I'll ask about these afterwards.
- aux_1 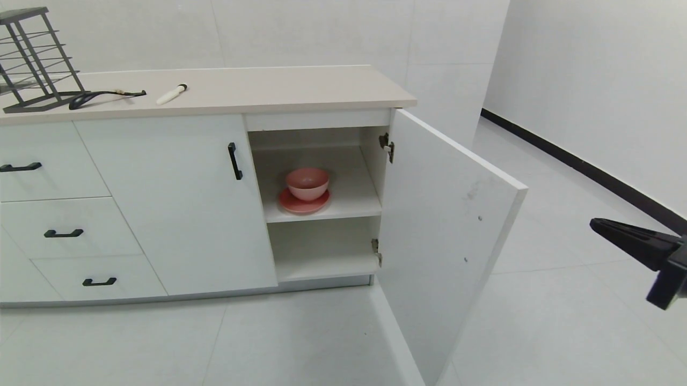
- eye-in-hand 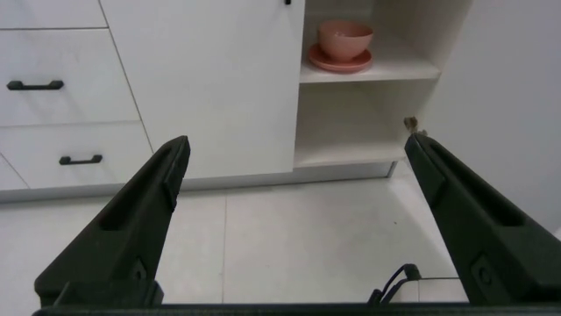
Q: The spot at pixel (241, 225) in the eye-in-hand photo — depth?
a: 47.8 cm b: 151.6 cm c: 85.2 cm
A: c
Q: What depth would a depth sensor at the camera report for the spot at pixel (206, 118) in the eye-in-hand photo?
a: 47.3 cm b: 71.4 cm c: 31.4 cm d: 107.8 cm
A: b
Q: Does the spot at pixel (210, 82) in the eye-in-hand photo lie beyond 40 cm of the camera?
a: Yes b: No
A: a
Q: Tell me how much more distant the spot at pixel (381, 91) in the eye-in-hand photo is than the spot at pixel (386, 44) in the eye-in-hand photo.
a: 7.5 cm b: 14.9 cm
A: b
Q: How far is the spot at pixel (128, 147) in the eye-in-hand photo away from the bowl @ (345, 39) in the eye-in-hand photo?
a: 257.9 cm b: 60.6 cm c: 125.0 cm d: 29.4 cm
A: b
